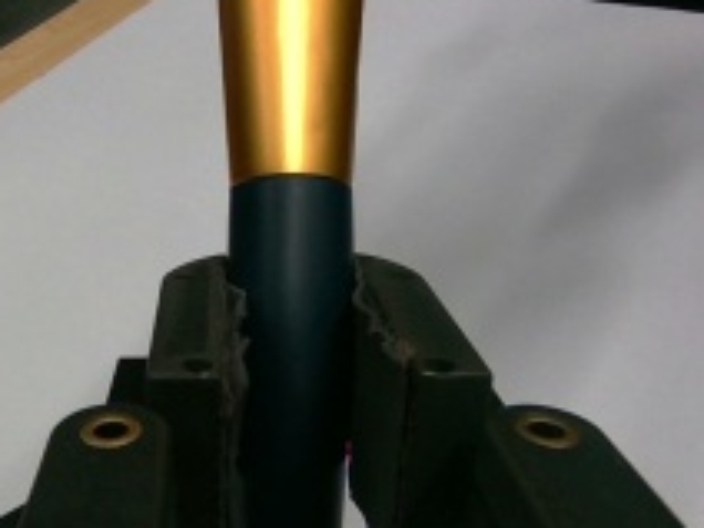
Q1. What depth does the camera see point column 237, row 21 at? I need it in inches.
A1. 3.3 in

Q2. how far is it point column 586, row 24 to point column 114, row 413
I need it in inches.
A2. 17.8 in

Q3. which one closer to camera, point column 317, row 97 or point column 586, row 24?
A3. point column 317, row 97

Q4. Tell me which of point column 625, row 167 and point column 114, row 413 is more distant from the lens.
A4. point column 625, row 167

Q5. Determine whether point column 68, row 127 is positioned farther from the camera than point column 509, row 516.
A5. yes

